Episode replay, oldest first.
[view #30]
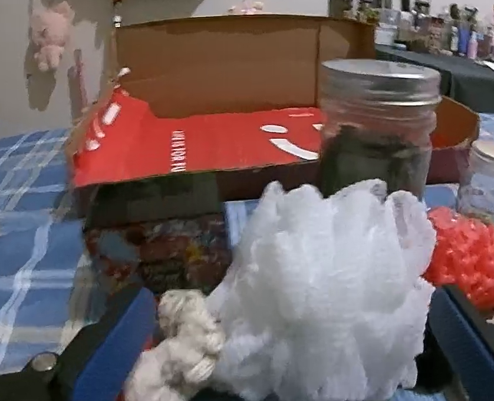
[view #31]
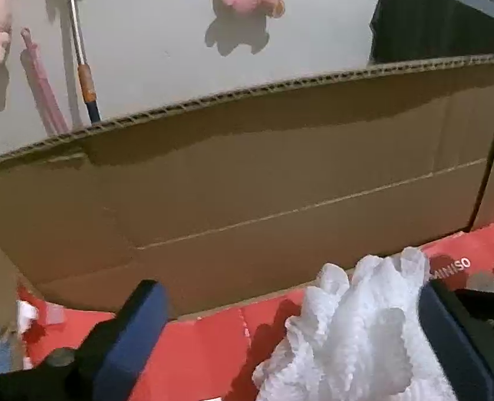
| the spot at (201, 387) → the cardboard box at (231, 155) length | 5.1 in |
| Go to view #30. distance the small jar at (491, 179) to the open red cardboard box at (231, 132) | 12.2 in |
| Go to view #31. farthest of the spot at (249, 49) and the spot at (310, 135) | The spot at (249, 49) |
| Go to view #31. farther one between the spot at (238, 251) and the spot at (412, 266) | The spot at (238, 251) |
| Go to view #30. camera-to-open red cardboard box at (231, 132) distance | 17.1 in |
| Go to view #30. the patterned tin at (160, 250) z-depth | 6.5 in |
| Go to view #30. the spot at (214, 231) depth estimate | 6.5 in |
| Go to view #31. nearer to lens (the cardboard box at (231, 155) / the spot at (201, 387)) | The cardboard box at (231, 155) |
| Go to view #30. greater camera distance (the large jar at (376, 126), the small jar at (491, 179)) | The small jar |
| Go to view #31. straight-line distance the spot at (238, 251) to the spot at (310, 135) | 2.9 in |
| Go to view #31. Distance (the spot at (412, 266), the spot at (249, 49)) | 39.6 in |
